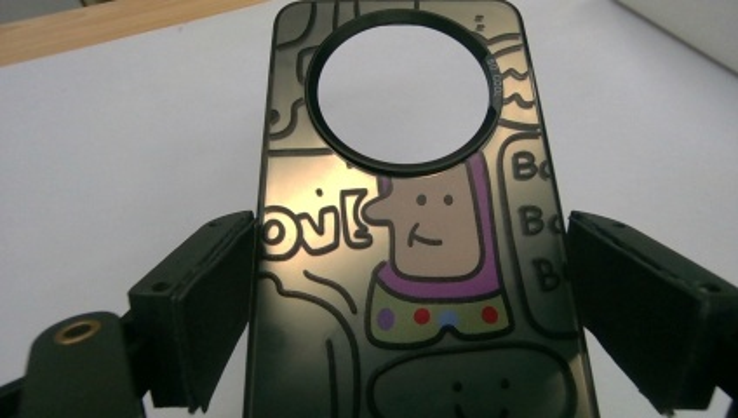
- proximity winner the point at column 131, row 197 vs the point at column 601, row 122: the point at column 131, row 197
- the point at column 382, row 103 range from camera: 267mm
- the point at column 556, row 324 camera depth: 81mm
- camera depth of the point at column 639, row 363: 72mm
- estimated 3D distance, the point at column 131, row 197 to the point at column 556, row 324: 225mm
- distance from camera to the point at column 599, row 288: 79mm
